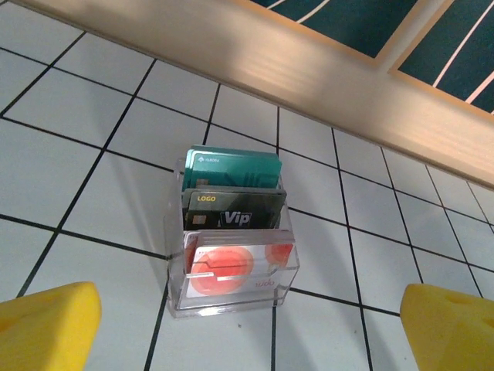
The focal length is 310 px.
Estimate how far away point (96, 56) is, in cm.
40.3
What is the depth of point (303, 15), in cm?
42.6
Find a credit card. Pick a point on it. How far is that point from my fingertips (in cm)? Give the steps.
Where the fingertips would meet: at (250, 298), depth ≈ 9.4 cm
Credit card: at (210, 165), depth ≈ 26.5 cm
Ahead = object depth - fingertip depth = 26.5 - 9.4 = 17.1 cm
Right of the fingertips ≈ -3.2 cm
Down from the fingertips ≈ -5.3 cm
Total distance = √(ahead² + right² + down²) = √(17.1² + (-3.2)² + (-5.3)²) = 18.2 cm
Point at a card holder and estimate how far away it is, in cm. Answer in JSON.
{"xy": [228, 276], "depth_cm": 24.4}
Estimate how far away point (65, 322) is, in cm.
7.8
